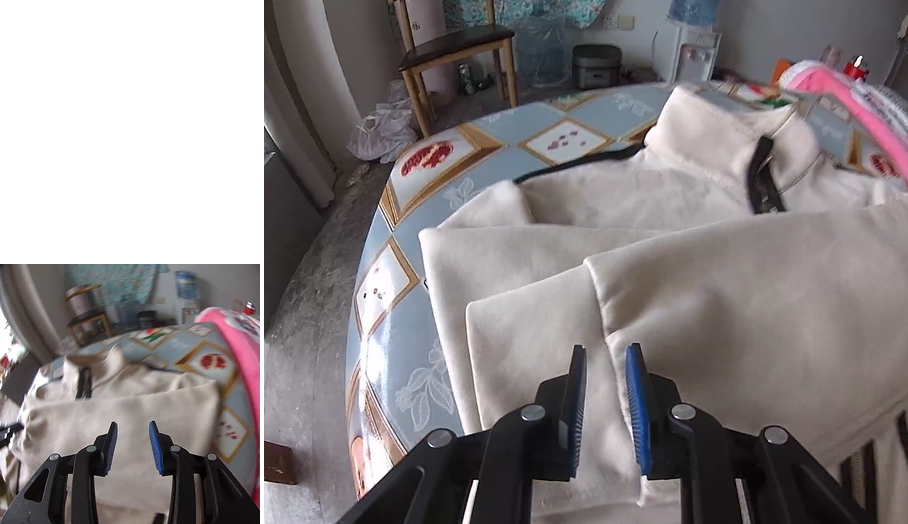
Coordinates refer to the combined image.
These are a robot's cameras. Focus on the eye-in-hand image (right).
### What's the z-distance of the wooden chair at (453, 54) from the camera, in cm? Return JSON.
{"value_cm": 76.2}

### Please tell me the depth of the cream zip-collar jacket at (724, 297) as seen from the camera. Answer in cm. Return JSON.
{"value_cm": 15.8}

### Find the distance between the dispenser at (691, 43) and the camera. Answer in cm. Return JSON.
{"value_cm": 119.4}

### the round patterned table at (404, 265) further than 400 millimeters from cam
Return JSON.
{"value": false}

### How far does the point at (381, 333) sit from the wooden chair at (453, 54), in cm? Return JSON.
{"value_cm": 99.5}

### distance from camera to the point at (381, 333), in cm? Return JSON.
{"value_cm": 16.9}

